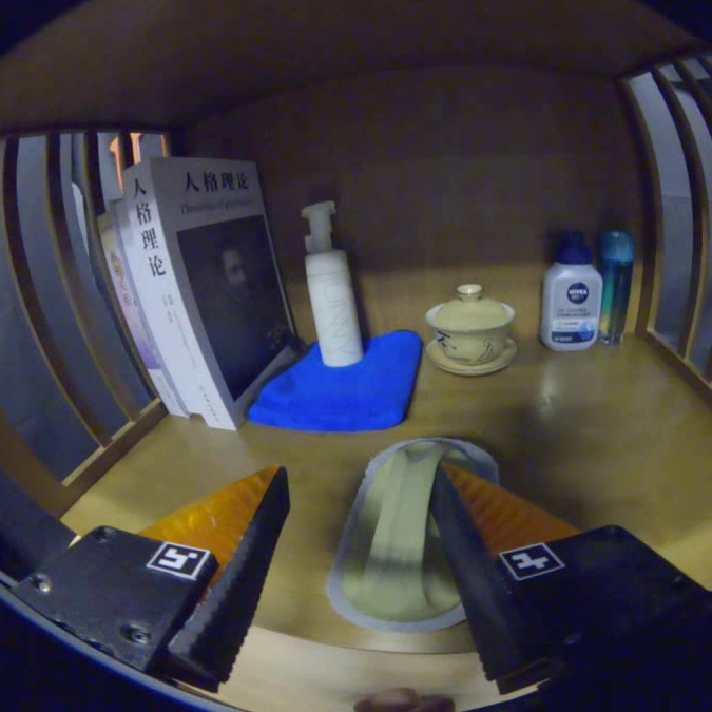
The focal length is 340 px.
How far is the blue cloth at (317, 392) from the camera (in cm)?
30.1
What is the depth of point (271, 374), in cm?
33.6
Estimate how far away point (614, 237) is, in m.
0.260
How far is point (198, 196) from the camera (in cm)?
23.2
